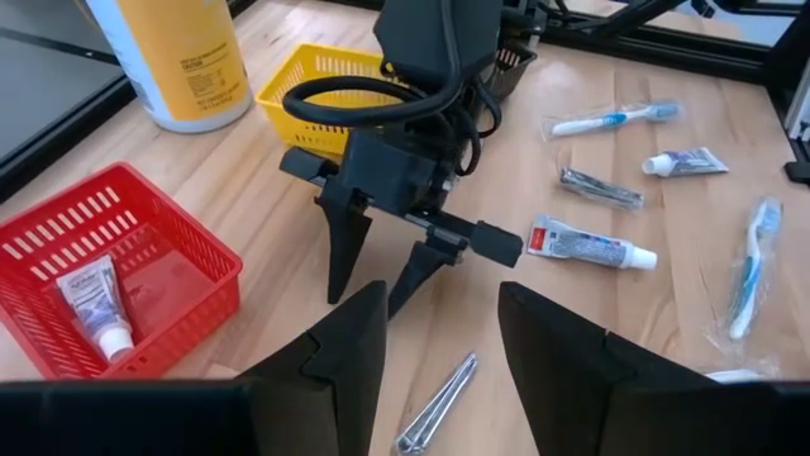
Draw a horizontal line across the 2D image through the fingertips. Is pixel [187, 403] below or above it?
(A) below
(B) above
(A) below

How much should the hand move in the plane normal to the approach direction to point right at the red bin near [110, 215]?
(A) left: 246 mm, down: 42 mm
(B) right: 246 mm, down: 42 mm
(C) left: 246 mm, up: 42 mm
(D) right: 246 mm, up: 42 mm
(A) left: 246 mm, down: 42 mm

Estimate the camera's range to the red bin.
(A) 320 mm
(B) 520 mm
(A) 320 mm

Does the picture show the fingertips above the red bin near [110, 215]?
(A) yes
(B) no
(B) no

